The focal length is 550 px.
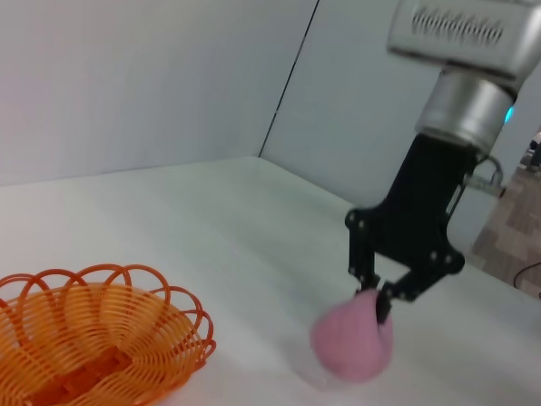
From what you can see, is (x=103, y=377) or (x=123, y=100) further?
(x=123, y=100)

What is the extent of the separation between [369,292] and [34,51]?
351 millimetres

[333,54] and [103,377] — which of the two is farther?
[333,54]

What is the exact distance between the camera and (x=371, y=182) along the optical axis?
2.865ft

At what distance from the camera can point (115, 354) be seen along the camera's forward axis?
361 millimetres

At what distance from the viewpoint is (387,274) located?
25.96 inches

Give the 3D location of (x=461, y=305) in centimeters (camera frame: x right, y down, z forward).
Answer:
(22.3, 12.0, 65.3)

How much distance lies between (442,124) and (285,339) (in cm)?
21.3

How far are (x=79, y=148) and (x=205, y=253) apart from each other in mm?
179

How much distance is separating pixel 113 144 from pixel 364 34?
0.426 metres

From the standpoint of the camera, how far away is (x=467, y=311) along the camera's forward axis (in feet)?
2.118

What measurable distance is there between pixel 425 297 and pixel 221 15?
0.413m

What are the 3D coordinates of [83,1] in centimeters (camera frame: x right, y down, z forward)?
(-16.9, -18.2, 50.2)

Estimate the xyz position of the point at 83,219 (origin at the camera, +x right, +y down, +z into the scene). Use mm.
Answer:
(-176, 15, 521)

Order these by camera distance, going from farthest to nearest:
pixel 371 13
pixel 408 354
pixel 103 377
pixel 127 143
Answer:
1. pixel 371 13
2. pixel 127 143
3. pixel 408 354
4. pixel 103 377

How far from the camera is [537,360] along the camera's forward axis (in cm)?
59.2

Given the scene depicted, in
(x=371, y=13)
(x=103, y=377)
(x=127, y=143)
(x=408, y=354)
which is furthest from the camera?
(x=371, y=13)

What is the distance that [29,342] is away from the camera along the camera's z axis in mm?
341

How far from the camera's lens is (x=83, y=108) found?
562 millimetres

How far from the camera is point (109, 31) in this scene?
1.779 ft

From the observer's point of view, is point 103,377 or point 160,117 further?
point 160,117

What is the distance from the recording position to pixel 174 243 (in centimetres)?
53.9

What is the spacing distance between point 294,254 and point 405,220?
0.257m
